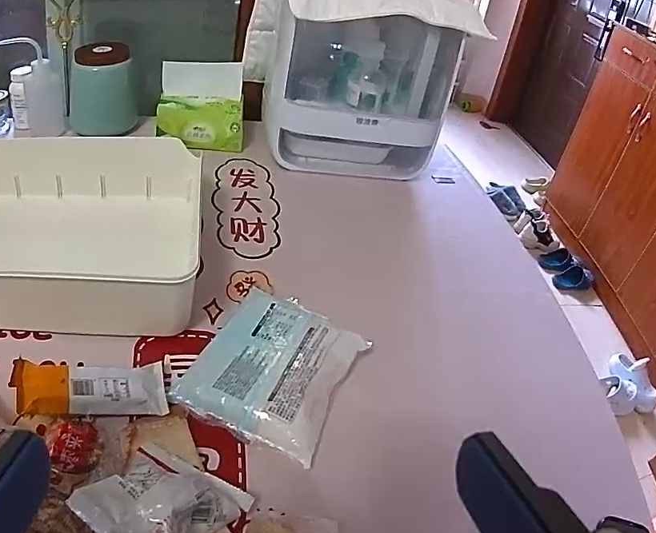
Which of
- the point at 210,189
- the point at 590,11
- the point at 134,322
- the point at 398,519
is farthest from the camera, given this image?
the point at 590,11

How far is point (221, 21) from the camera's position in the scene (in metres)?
0.729

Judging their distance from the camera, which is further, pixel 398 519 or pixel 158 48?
pixel 158 48

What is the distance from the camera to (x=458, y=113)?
3175mm

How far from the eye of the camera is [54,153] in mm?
522

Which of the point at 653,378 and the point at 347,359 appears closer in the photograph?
the point at 347,359

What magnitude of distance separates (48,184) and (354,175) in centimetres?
44.0

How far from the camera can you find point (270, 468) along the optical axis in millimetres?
371

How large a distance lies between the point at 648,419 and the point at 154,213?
71.00 inches

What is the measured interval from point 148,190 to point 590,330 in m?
1.782

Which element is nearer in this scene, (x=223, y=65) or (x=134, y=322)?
(x=134, y=322)

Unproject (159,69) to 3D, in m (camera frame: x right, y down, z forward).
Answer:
(-0.279, -0.345, 0.760)

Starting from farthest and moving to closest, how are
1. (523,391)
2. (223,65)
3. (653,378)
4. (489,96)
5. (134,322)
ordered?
(489,96), (653,378), (223,65), (523,391), (134,322)

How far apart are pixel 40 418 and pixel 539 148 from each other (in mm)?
3273

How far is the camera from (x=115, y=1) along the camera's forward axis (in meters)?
0.657

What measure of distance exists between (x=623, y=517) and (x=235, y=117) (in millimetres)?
718

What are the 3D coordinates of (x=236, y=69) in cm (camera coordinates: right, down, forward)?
(-13.3, -30.7, 70.3)

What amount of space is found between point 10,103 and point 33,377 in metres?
0.557

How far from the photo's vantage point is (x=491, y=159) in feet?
8.922

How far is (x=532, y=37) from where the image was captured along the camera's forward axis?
9.419 ft

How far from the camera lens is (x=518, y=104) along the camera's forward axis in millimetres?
3194

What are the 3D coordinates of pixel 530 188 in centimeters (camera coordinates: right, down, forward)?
(112.0, -42.9, 251.3)

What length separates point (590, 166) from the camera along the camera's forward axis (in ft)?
6.573
